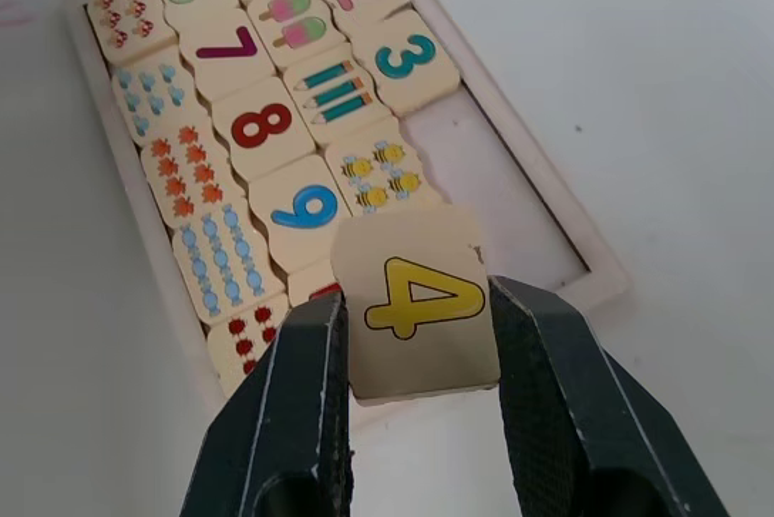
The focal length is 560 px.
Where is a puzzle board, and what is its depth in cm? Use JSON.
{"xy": [299, 43], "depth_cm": 19.9}
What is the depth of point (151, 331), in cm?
17.4
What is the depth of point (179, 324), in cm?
17.2
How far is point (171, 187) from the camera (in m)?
0.18
